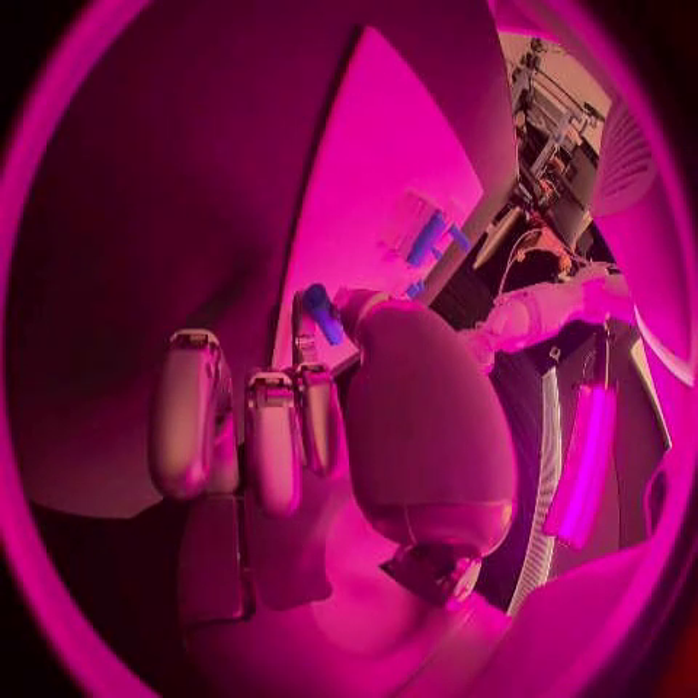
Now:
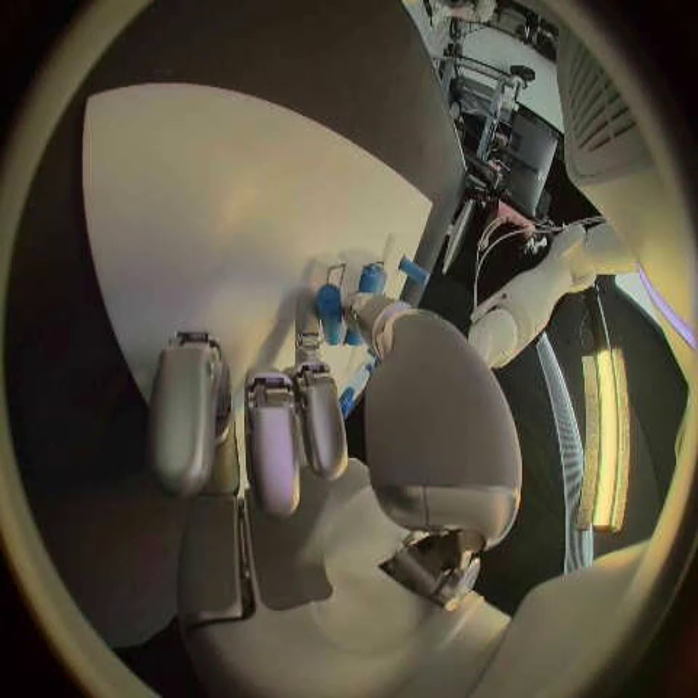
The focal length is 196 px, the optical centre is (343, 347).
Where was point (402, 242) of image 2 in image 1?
[454, 210]
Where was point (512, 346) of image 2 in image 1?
[523, 336]
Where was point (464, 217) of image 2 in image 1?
[506, 222]
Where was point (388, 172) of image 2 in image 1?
[462, 153]
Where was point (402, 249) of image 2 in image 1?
[453, 217]
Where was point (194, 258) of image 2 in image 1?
[365, 144]
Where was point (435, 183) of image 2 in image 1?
[489, 175]
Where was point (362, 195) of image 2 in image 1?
[443, 161]
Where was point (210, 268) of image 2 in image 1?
[368, 155]
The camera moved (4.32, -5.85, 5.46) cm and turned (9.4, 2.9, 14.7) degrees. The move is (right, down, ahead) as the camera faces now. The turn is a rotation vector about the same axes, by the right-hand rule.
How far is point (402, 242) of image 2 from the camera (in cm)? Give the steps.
Match in image 1: (454, 210)
Lens distortion: too large to triangulate
Depth ≈ 23.5 cm
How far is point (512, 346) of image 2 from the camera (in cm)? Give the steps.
Match in image 1: (523, 336)
Lens distortion: too large to triangulate
Depth ≈ 29.9 cm
